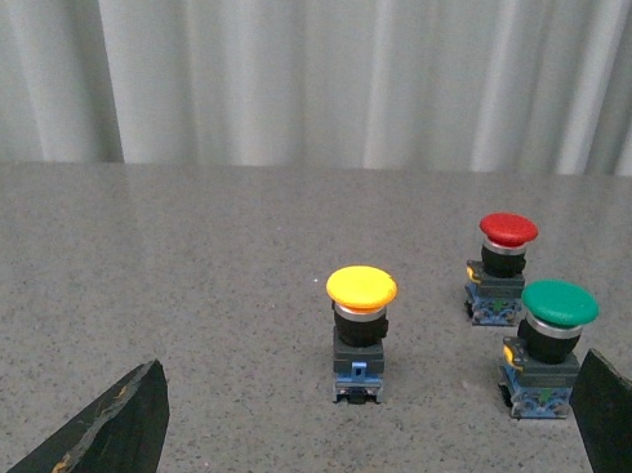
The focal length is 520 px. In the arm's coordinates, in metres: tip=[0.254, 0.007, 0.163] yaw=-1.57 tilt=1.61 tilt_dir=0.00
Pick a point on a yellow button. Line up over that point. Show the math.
Yellow button: pixel (361, 335)
Spot straight below the gripper: below the picture
Error right in the picture ≈ 0.019 m
Error up in the picture ≈ 0.152 m
Picture right, in the arm's axes = (cos(yaw), sin(yaw)) = (cos(-1.57), sin(-1.57)) = (0.001, -1.000)
Picture up, in the arm's axes = (-sin(yaw), cos(yaw)) = (1.000, 0.001)
Move = error right × picture right + error up × picture up = 0.019 × (0.001, -1.000) + 0.152 × (1.000, 0.001) = (0.152, -0.019) m
Goal = tip + move = (0.254, 0.007) + (0.152, -0.019) = (0.406, -0.012) m
Distance to move = √(0.152² + (-0.019)²) = 0.153 m
Lined up to begin with (within 0.02 m)? 0.153 ≥ 0.02, so no
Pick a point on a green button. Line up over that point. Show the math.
Green button: pixel (548, 349)
Spot straight below the gripper: below the picture
Error right in the picture ≈ 0.118 m
Error up in the picture ≈ 0.139 m
Picture right, in the arm's axes = (cos(yaw), sin(yaw)) = (cos(-1.57), sin(-1.57)) = (0.001, -1.000)
Picture up, in the arm's axes = (-sin(yaw), cos(yaw)) = (1.000, 0.001)
Move = error right × picture right + error up × picture up = 0.118 × (0.001, -1.000) + 0.139 × (1.000, 0.001) = (0.139, -0.118) m
Goal = tip + move = (0.254, 0.007) + (0.139, -0.118) = (0.393, -0.111) m
Distance to move = √(0.139² + (-0.118)²) = 0.182 m
Lined up to begin with (within 0.02 m)? 0.182 ≥ 0.02, so no
